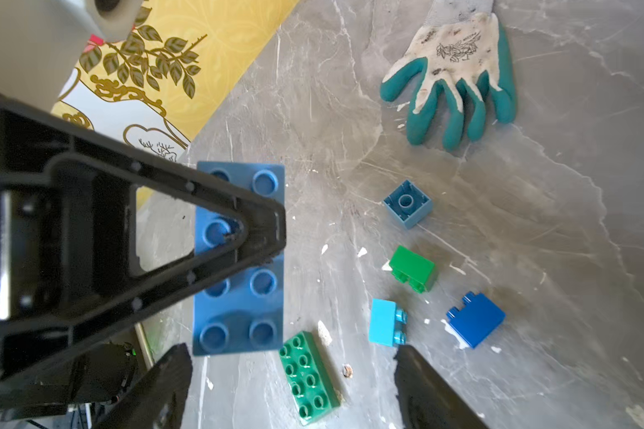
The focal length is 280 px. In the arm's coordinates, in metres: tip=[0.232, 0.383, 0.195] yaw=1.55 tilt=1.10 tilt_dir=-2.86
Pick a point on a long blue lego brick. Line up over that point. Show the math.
Long blue lego brick: at (239, 308)
Going straight down, the gripper lands at: (400, 378)
Offset right in the image ≈ -0.017 m
Offset up in the image ≈ 0.017 m
Image right, in the arm's axes = (cos(yaw), sin(yaw)) = (cos(1.55), sin(1.55)) = (0.021, 1.000)
Image up, in the arm's axes = (-sin(yaw), cos(yaw)) = (-1.000, 0.021)
Move = offset right × image right + offset up × image up = -0.017 × (0.021, 1.000) + 0.017 × (-1.000, 0.021) = (-0.017, -0.017) m
Goal = tip + move = (0.232, 0.383) + (-0.017, -0.017) = (0.215, 0.366) m
Length of the move = √((-0.017)² + (-0.017)²) = 0.024 m
Already lined up (within 0.02 m)? 0.024 ≥ 0.02, so no
